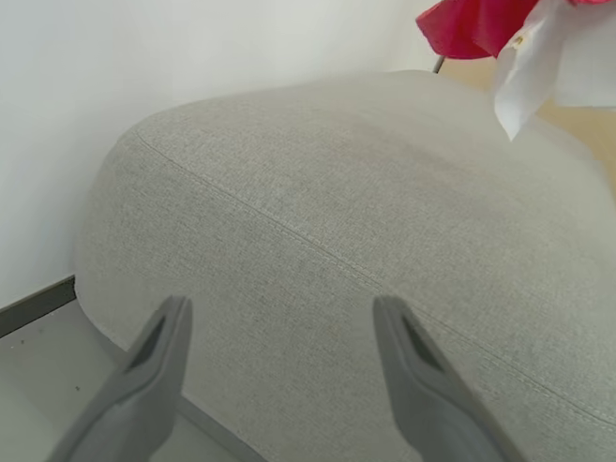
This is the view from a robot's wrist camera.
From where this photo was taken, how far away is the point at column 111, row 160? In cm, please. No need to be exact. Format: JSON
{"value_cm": 42}
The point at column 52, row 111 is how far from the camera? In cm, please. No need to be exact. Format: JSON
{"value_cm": 46}
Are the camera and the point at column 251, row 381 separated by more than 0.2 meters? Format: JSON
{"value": true}
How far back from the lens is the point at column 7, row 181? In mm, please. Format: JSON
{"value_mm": 454}
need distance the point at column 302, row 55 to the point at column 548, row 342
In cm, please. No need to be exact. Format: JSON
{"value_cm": 67}
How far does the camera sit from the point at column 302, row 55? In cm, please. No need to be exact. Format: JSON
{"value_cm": 84}
